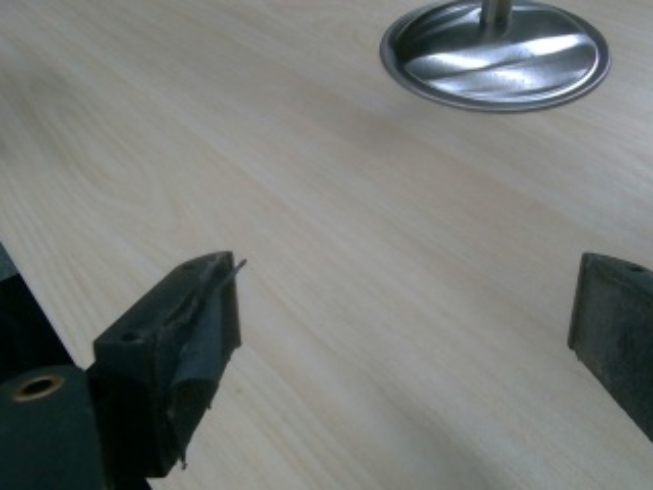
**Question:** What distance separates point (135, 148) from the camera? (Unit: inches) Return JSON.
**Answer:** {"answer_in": 10.5}

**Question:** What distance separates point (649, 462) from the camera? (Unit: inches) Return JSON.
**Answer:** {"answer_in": 5.2}

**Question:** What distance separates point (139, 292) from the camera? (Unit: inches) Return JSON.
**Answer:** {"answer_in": 7.9}

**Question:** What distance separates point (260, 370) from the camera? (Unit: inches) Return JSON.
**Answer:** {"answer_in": 6.7}

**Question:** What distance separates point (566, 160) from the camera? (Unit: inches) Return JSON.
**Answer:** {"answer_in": 8.6}

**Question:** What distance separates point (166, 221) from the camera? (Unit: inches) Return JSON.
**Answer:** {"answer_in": 8.9}

